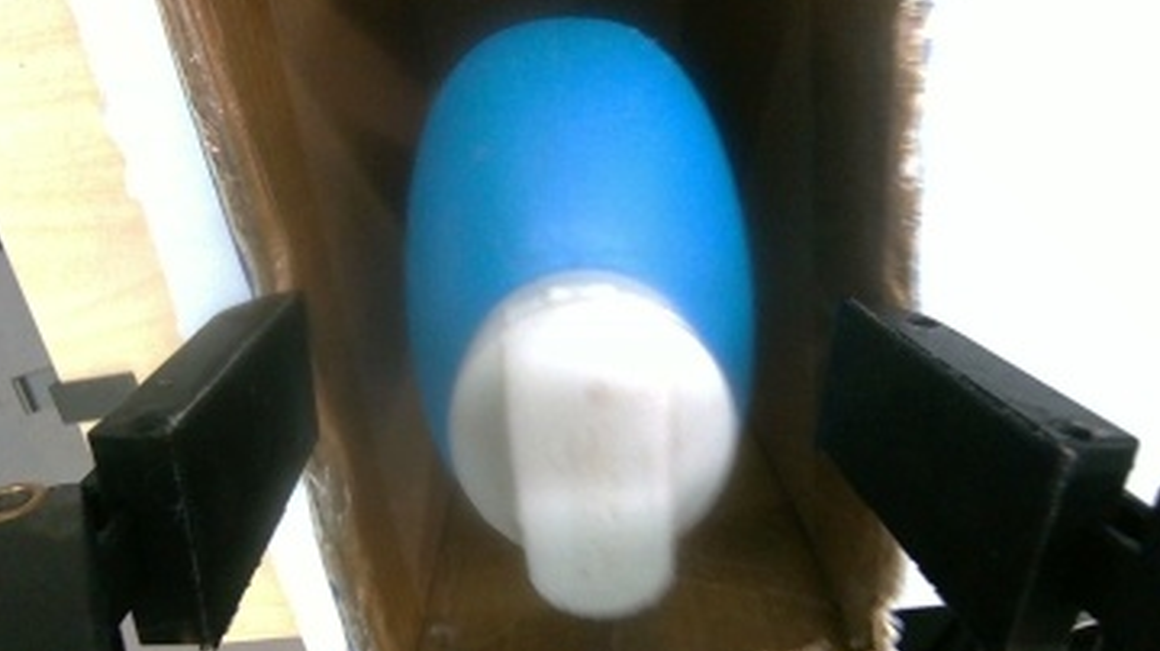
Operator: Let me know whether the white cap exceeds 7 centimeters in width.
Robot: No.
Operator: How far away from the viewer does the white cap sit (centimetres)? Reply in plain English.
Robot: About 7.2 centimeters from the camera.
